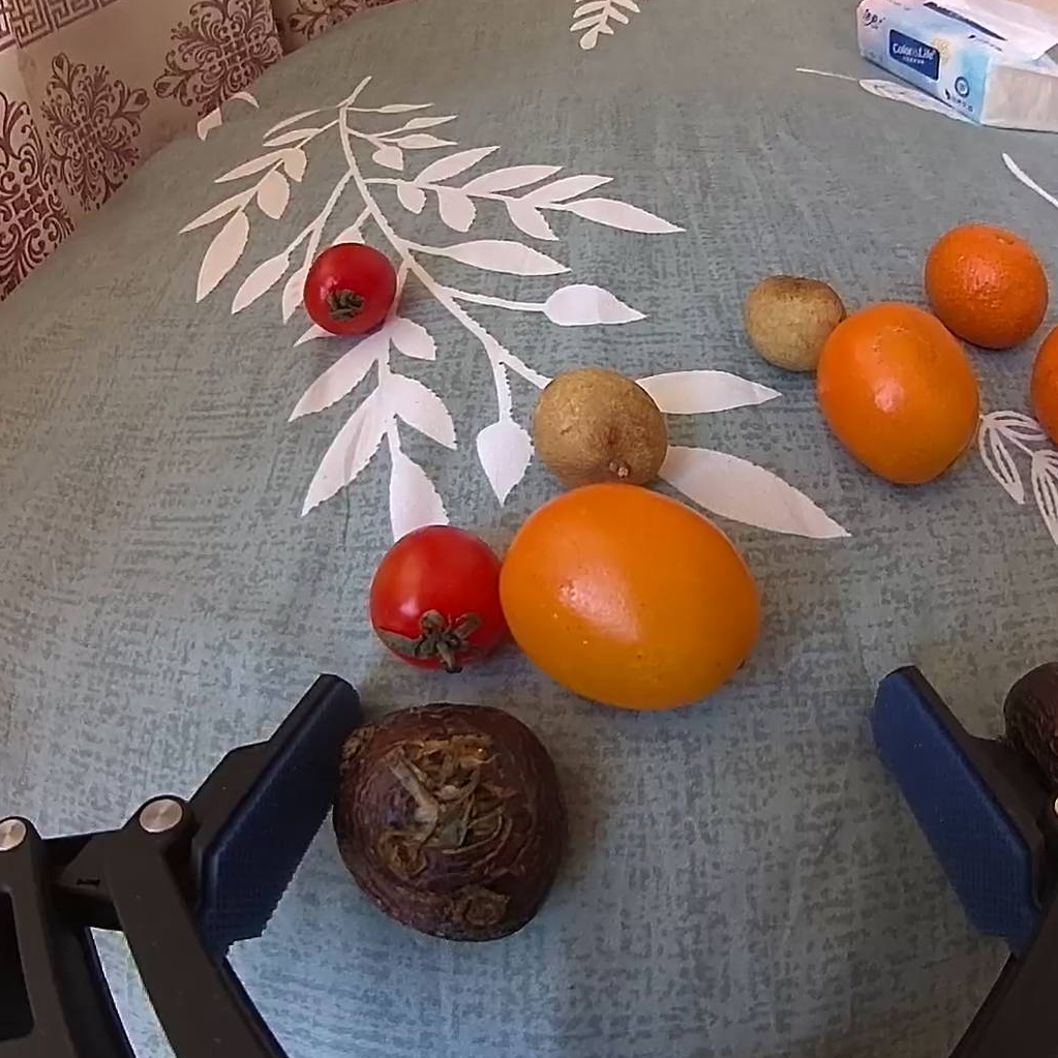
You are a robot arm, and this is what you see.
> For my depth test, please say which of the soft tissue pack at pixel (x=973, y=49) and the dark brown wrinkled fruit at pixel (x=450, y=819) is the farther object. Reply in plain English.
In this photo, of the soft tissue pack at pixel (x=973, y=49) and the dark brown wrinkled fruit at pixel (x=450, y=819), the more distant one is the soft tissue pack.
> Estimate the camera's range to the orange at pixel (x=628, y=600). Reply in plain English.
Looking through the camera, the orange at pixel (x=628, y=600) is about 9.4 centimeters away.
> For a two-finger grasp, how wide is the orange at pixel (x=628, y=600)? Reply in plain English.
Edge to edge, the orange at pixel (x=628, y=600) spans 4.2 centimeters.
